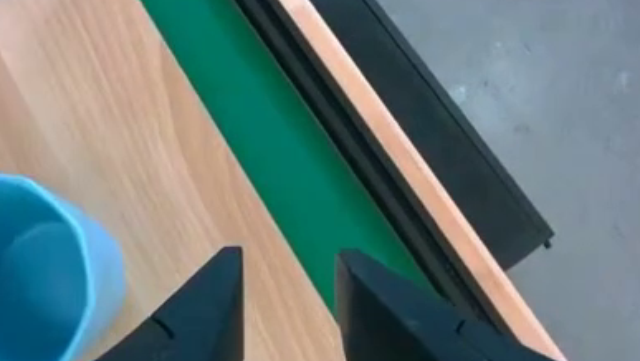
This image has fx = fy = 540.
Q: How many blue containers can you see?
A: I can see one blue container.
Q: How far is the board at 40,65 from the point at 379,197?
A: Estimated: 21.5 centimeters.
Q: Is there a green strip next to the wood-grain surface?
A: Yes, there is.
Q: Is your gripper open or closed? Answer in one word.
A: Open
